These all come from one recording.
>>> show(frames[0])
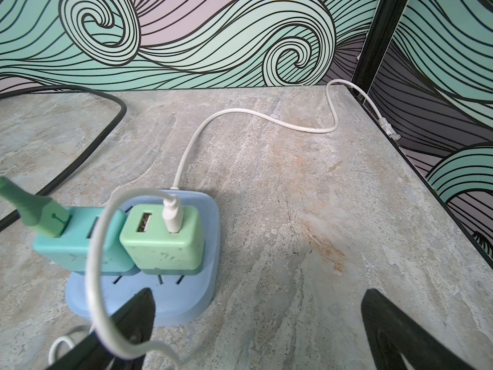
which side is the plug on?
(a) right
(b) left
b
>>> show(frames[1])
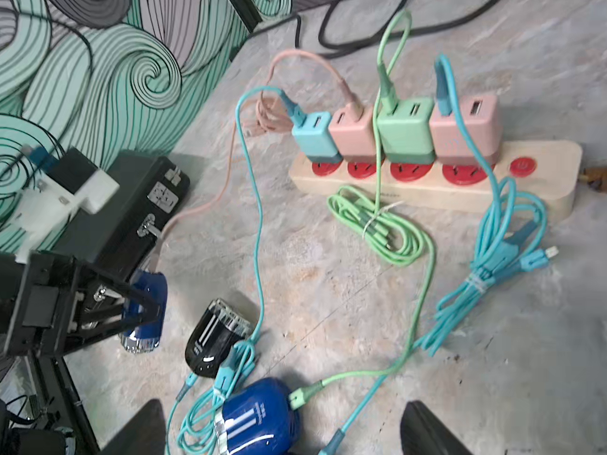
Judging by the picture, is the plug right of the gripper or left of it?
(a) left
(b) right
b
